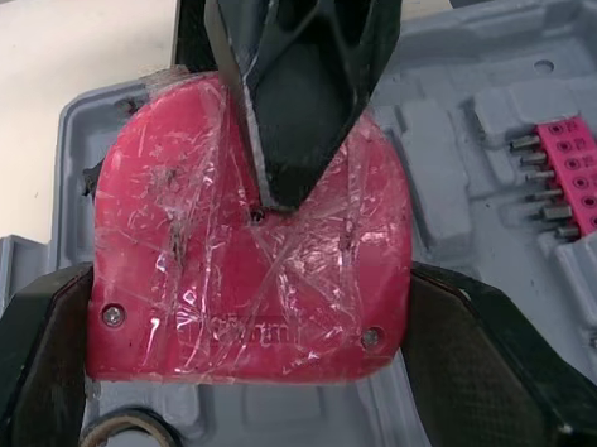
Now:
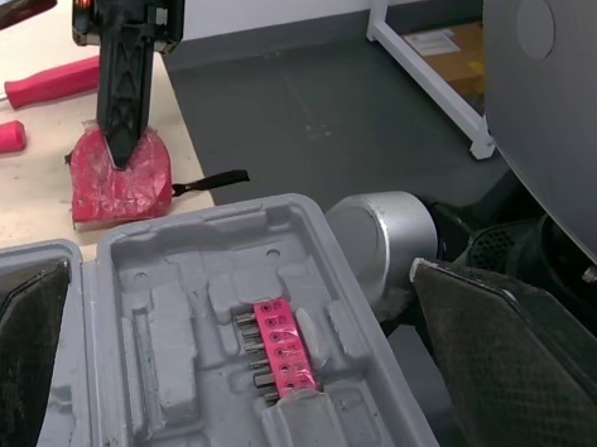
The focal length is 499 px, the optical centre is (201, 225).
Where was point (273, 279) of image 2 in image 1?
[563, 95]
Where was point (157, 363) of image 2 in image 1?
[420, 190]
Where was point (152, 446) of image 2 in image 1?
hidden
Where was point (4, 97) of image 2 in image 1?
out of view
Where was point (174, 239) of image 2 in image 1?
[419, 48]
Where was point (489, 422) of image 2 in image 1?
on the gripper
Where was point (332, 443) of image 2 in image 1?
out of view
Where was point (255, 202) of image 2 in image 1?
out of view
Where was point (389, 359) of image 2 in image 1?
out of view
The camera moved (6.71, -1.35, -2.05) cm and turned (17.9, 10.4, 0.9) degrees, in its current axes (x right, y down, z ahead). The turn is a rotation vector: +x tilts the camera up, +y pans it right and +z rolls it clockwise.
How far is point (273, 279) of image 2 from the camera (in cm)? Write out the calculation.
Match in image 1: (563, 95)
Lens distortion: small
With the camera's turn undone = (563, 95) rotated by (-17.9, -10.4, -0.9) degrees = (431, 255)
Shift in x = 431 − 273 = 158 px
Pixels from centre = 431 − 201 = 230 px
Depth = (focal length × move right − pixels from centre × move ahead) / shift = (499 × 6.71 − 230 × (-2.05)) / 158 = (3348.29 − (-471.5)) / 158 = 3819.79 / 158 = 24.2 cm
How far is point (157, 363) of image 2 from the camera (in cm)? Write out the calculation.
Match in image 1: (420, 190)
Lens distortion: small
With the camera's turn undone = (420, 190) rotated by (-17.9, -10.4, -0.9) degrees = (323, 343)
Shift in x = 323 − 157 = 166 px
Pixels from centre = 323 − 201 = 122 px
Depth = (focal length × move right − pixels from centre × move ahead) / shift = (499 × 6.71 − 122 × (-2.05)) / 166 = (3348.29 − (-250.1)) / 166 = 3598.39 / 166 = 21.7 cm
